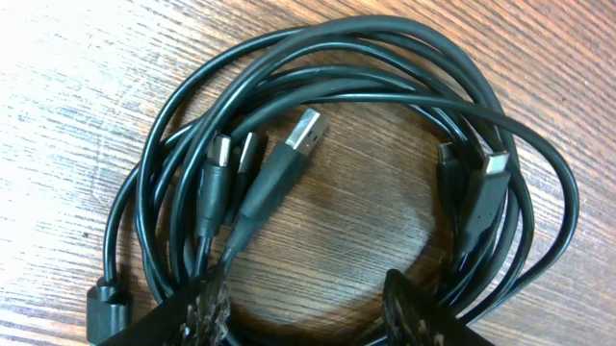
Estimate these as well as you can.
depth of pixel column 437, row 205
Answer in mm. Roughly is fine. 124 mm
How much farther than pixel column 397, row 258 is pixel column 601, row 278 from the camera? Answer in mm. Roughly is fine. 31 mm
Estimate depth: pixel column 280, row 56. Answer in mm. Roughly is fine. 83 mm
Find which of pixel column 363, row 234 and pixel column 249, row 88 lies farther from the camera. pixel column 363, row 234
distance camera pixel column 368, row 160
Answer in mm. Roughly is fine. 113 mm
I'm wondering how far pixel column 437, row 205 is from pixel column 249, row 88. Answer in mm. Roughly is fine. 86 mm
